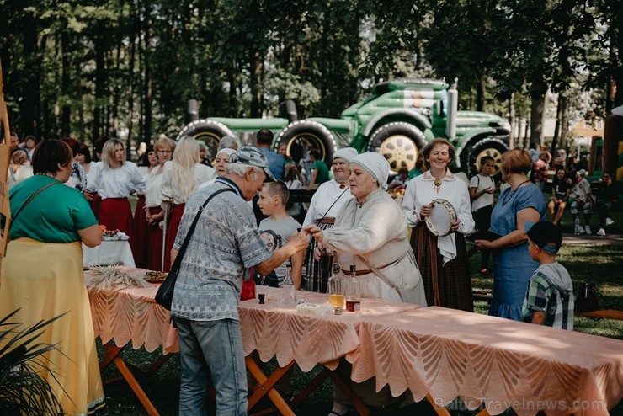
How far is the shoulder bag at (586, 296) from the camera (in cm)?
434.4
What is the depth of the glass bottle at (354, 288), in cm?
426.6
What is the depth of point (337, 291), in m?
4.363
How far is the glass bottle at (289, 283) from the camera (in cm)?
434.8
